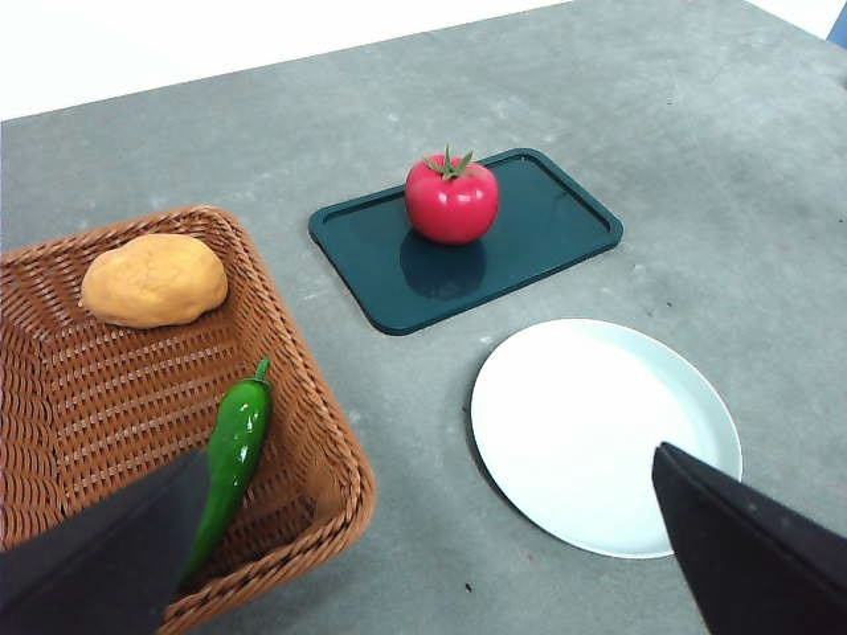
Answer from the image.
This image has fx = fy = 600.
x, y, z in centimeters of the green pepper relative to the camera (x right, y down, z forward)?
(-12.0, 7.9, 36.2)
